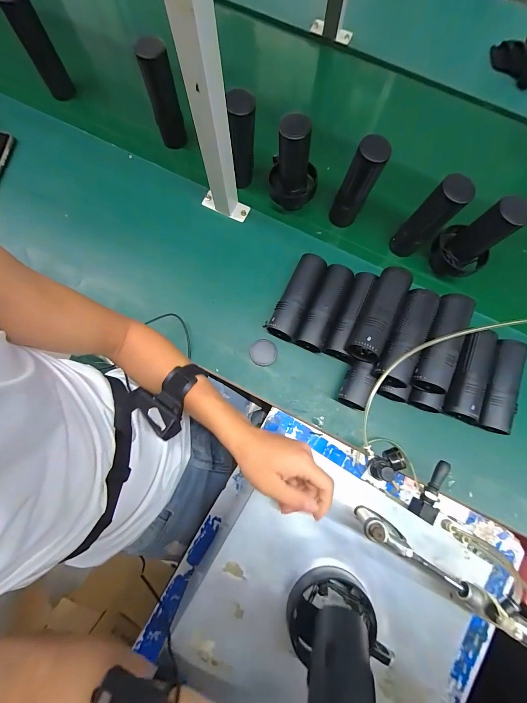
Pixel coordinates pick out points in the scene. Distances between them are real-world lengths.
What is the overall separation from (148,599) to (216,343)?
715 millimetres

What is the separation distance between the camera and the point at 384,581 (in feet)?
1.130

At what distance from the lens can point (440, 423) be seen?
0.530 metres

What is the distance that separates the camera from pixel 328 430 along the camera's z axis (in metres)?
0.521

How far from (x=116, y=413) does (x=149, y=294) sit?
1.099ft

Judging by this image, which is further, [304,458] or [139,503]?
[139,503]

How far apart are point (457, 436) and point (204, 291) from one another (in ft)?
1.914

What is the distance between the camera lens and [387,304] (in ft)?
1.534

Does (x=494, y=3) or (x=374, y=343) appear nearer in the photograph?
(x=374, y=343)

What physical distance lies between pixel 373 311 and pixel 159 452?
407 millimetres

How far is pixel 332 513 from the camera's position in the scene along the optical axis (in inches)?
14.30

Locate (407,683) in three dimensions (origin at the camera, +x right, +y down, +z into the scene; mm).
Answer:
(168, 386, 328)

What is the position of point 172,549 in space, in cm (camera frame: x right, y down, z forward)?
(-16.1, 35.2, 50.1)

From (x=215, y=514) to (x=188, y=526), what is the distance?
5.9 cm

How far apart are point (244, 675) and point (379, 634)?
165mm

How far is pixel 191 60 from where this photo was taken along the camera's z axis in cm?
33.8

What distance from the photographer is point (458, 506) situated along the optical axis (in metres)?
0.517

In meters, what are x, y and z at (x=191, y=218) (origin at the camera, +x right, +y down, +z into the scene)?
(-0.161, -0.295, 0.626)

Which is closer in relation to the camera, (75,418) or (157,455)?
(75,418)

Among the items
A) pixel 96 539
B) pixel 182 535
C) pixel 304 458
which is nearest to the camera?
pixel 304 458

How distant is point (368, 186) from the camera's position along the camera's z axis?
1.637ft

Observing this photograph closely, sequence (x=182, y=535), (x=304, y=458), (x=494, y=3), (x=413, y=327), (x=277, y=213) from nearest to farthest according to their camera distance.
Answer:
(x=304, y=458) < (x=413, y=327) < (x=182, y=535) < (x=277, y=213) < (x=494, y=3)

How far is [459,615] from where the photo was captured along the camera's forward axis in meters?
0.333
